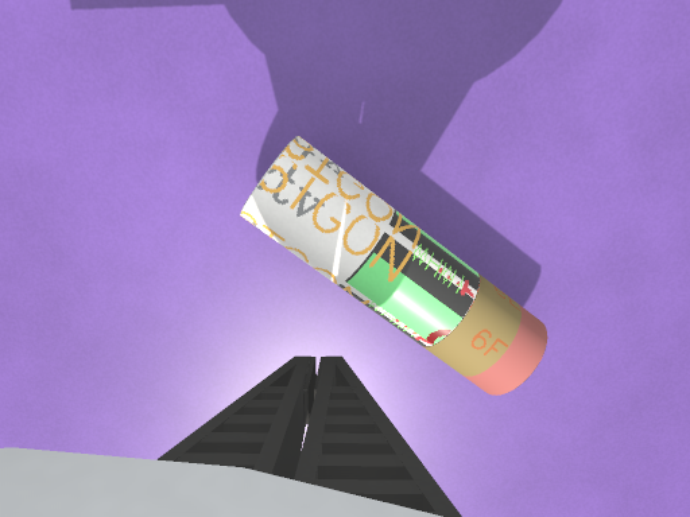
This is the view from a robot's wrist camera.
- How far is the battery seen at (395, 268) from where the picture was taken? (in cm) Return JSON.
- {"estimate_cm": 10.0}
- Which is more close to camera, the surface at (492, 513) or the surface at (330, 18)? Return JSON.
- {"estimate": "surface at (330, 18)"}
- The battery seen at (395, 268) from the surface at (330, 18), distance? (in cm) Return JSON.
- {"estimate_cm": 5.5}
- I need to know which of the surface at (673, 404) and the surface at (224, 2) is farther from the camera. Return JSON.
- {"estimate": "surface at (673, 404)"}
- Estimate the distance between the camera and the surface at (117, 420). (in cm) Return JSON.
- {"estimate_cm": 13.7}
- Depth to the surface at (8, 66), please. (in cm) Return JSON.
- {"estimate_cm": 11.1}
